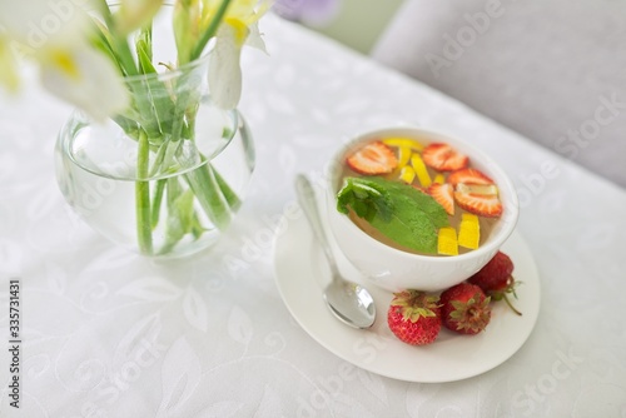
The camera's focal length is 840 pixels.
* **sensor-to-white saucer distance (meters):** 0.536
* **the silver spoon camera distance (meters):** 0.560
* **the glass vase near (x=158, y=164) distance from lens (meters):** 0.503
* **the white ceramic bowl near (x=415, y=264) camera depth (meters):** 0.511
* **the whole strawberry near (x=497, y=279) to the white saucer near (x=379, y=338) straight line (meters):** 0.088
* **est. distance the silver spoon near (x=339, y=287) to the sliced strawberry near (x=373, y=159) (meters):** 0.091
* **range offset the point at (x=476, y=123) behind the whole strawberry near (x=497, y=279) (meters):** 0.161
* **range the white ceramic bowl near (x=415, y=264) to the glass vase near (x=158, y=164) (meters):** 0.166
